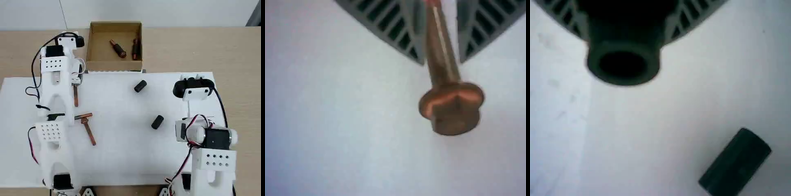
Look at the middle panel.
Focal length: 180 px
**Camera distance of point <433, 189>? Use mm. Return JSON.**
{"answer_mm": 200}

